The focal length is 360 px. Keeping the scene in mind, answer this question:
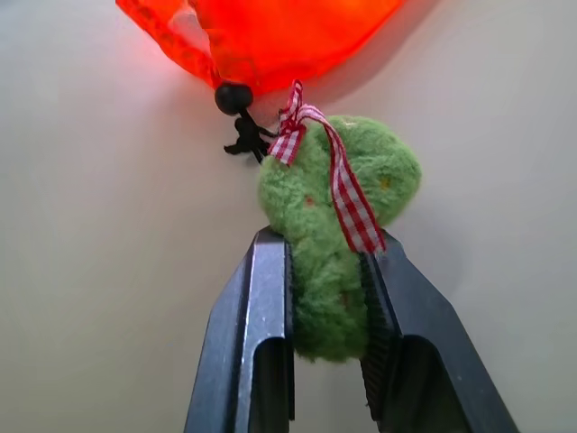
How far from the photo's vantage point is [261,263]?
0.240 feet

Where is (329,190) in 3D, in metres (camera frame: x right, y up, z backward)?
(0.011, 0.006, -0.087)

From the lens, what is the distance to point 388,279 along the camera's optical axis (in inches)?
2.68

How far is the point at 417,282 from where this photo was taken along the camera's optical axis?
0.221ft

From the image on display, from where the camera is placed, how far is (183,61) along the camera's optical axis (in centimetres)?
17.3

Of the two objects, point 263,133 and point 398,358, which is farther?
point 263,133

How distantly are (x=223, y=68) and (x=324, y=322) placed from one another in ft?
0.42

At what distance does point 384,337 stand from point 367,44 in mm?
177

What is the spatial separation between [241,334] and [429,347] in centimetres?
3.2

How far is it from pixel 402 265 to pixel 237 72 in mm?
122

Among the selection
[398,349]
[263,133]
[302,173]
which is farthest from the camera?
[263,133]

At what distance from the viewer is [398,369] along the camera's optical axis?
0.206 ft

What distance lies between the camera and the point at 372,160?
0.09 meters

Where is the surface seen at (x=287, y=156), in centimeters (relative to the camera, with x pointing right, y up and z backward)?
(0.1, 1.5, -9.0)

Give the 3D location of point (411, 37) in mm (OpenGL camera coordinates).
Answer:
(70, 99, -195)

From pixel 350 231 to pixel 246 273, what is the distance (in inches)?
0.99

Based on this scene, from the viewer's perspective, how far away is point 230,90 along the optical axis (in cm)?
15.4

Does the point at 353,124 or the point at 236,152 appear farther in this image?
the point at 236,152

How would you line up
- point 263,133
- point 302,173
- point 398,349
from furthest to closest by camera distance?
point 263,133
point 302,173
point 398,349

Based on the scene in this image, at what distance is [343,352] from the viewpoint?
69 millimetres

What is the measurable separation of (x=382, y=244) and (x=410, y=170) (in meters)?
0.03

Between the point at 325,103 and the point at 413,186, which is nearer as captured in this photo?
the point at 413,186

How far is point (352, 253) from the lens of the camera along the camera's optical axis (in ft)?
0.25
